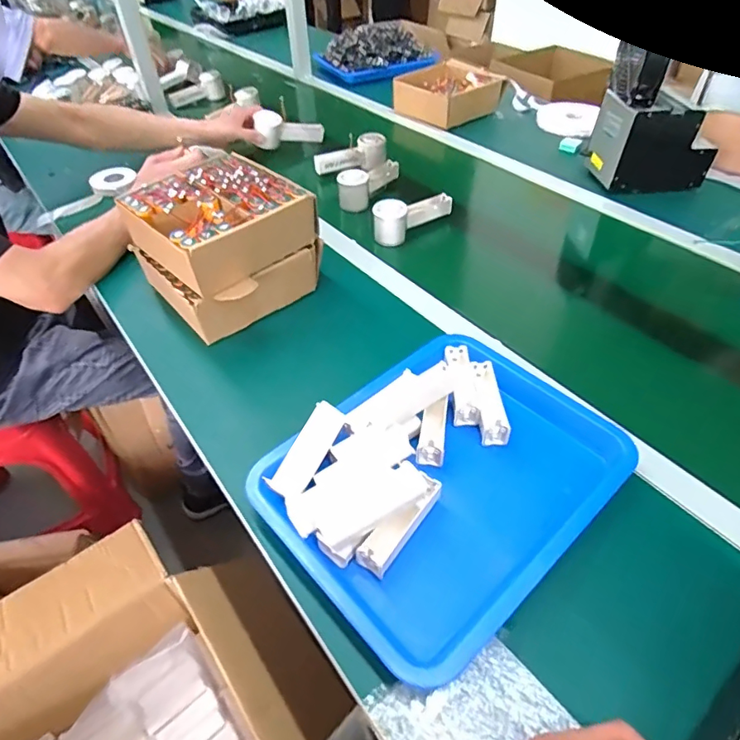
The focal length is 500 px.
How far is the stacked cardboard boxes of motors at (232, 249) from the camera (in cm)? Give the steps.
Edges: (146, 279), (314, 194)
Physical span ≈ 26.0 cm
Apparent span = √((314 - 146)² + (279 - 194)²) = 188 px
Depth = focal length × physical span / apparent span = 500 × 26.0 / 188 = 69.1 cm
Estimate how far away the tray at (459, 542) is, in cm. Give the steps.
Edges: (600, 416), (368, 648)
Physical span ≈ 33.2 cm
Apparent span = √((600 - 368)² + (648 - 416)²) = 328 px
Depth = focal length × physical span / apparent span = 500 × 33.2 / 328 = 50.6 cm
